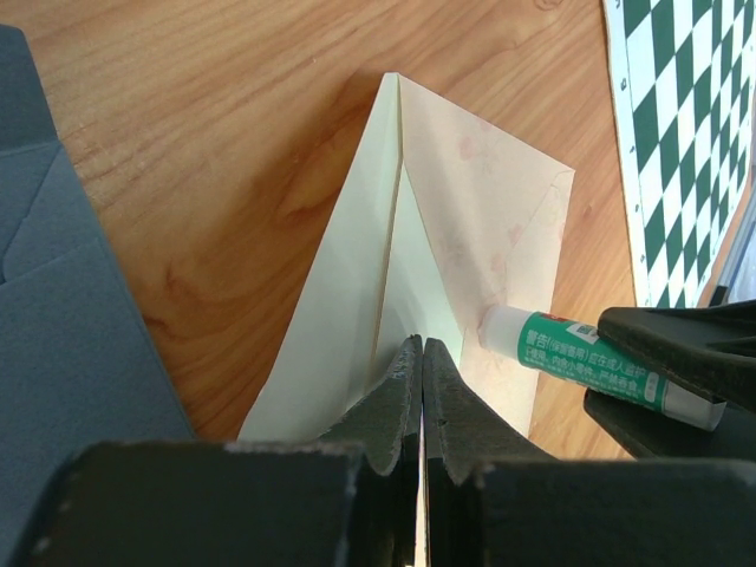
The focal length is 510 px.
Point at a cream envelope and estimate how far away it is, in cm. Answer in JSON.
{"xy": [441, 242], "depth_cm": 15.6}
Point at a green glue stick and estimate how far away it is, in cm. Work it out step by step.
Pixel: (555, 345)
Opposite edges: (594, 389), (610, 345)
Size in the image = √((610 - 594)² + (389 - 345)²) = 47 px
True size ≈ 1.4 cm
Depth = focal length × true size / size in the image = 510 × 1.4 / 47 = 15.2 cm
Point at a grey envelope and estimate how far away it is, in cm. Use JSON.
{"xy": [44, 380], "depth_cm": 8.2}
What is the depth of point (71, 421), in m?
0.086
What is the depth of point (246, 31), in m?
0.099
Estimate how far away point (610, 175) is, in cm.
25.6
